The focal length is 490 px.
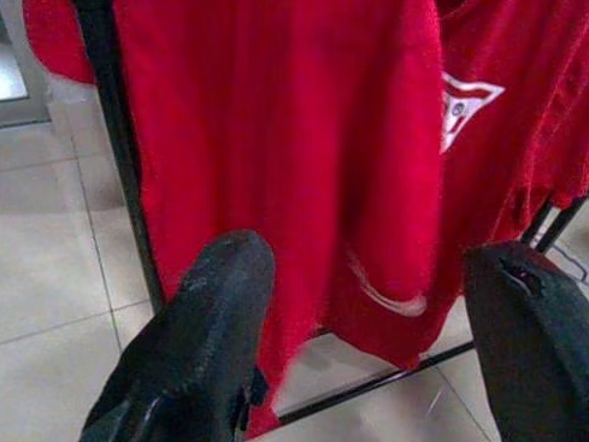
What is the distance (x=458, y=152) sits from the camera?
1.752ft

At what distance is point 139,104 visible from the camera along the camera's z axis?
1.433 feet

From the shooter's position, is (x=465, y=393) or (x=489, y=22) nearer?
(x=489, y=22)

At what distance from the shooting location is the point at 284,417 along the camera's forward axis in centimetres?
86.2

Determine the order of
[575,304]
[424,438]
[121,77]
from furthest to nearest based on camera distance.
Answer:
[424,438], [121,77], [575,304]

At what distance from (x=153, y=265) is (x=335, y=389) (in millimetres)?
482

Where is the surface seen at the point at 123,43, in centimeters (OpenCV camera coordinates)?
(-13.7, -14.3, 40.5)

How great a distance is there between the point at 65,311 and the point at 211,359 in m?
1.029

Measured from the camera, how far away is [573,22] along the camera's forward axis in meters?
0.425

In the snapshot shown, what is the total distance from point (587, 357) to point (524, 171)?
0.503 metres

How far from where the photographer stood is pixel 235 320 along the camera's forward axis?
0.243 feet

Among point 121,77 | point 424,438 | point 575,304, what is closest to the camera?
point 575,304

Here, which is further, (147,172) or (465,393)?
(465,393)

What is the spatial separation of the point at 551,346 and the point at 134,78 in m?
0.419

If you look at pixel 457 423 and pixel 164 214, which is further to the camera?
pixel 457 423

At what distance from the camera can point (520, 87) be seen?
0.474 meters

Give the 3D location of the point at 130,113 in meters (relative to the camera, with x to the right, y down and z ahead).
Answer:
(-0.145, -0.095, 0.447)

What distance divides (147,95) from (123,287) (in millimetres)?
682

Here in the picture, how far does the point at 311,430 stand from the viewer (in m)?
0.849

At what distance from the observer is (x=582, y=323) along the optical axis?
0.065m

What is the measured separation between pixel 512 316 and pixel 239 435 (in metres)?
0.049

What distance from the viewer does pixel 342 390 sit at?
0.899m

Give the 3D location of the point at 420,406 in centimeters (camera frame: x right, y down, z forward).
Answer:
(23.2, 34.0, 88.8)
